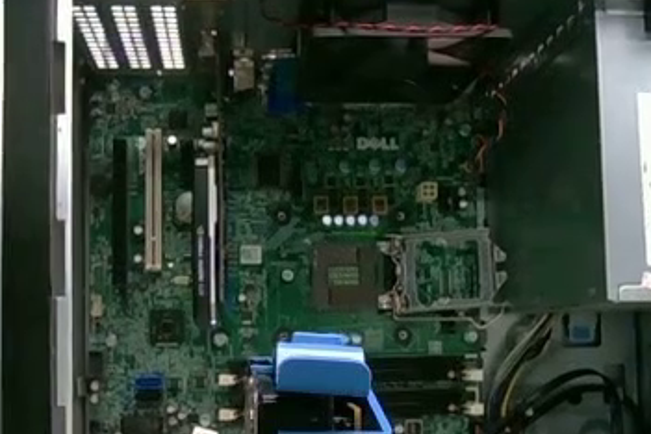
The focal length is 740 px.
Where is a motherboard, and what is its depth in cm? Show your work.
Pixel: (255, 217)
Opposite edges: (90, 262), (500, 276)
Span in pixels = √((500 - 90)² + (276 - 262)²) = 410 px
True span ≈ 24.8 cm
Distance from the camera = focal length × true span / span in pixels = 740 × 24.8 / 410 = 44.8 cm
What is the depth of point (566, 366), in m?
0.470
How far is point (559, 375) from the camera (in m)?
0.440
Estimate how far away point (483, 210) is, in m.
0.466
